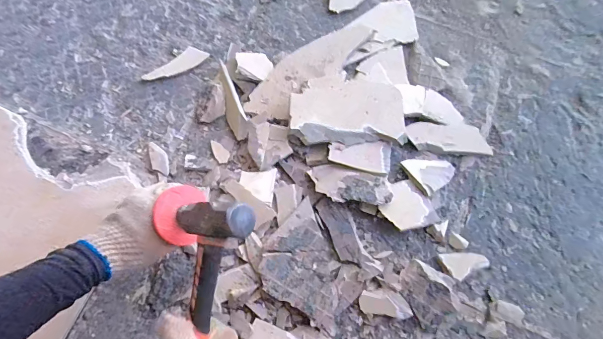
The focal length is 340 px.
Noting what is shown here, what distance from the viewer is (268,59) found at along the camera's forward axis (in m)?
0.630

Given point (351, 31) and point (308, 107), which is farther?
point (351, 31)

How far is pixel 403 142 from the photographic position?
571mm

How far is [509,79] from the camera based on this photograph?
631 mm

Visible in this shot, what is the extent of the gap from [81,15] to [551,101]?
2.961 feet

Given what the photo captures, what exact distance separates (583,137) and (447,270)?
340mm

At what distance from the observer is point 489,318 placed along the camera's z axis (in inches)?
20.30

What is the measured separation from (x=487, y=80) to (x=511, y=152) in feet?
0.460

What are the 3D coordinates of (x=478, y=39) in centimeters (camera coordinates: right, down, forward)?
(33.7, -24.7, 65.5)

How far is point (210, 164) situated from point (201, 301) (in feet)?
0.884

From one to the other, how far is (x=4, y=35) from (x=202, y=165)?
0.472 metres

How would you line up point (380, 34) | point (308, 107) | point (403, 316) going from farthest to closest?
point (380, 34) → point (308, 107) → point (403, 316)

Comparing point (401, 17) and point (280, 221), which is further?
point (401, 17)

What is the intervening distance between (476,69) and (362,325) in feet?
1.619

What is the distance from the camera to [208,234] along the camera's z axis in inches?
14.46

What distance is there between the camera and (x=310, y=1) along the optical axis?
68.8cm

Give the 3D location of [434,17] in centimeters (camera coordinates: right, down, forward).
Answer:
(25.9, -29.8, 67.4)

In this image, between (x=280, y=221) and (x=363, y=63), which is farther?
(x=363, y=63)

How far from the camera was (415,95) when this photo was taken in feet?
1.995

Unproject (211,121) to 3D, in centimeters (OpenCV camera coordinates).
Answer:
(-16.0, -8.5, 61.3)

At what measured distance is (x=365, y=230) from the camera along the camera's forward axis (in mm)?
555

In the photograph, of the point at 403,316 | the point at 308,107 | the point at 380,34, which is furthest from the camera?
the point at 380,34

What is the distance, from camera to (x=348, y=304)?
0.514m
